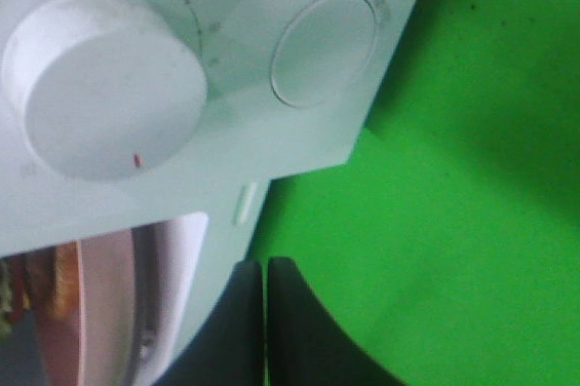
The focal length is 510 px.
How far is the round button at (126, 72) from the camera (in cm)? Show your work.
Physical size ≈ 3.2 cm
Endpoints: (20, 119), (186, 47)
Size in the image = √((186 − 20)² + (119 − 47)²) = 181 px
Depth = focal length × physical size / size in the image = 510 × 3.2 / 181 = 9.0 cm
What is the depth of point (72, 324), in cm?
34.8
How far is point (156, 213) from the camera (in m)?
0.146
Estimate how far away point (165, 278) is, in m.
0.273
